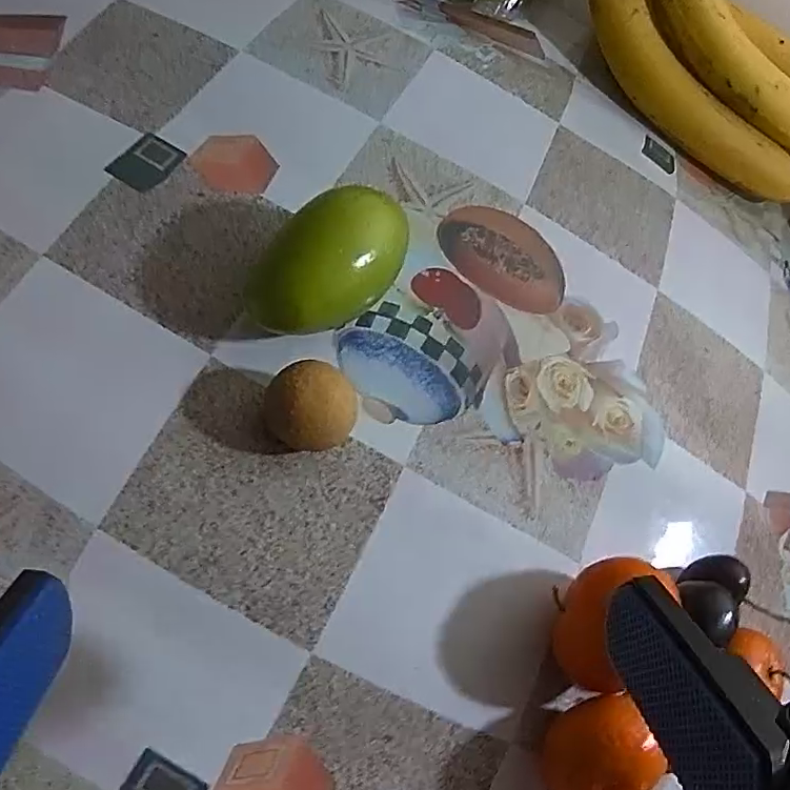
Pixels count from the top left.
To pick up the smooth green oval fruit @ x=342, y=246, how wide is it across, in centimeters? 3.3 cm
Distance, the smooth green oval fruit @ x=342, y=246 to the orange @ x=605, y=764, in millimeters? 158 mm
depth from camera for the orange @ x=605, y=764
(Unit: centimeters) 13.7 cm
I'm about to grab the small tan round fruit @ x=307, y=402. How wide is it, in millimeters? 25 mm
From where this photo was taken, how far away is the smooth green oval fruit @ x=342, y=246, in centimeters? 17.6 cm
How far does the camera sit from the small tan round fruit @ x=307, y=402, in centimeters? 16.8 cm
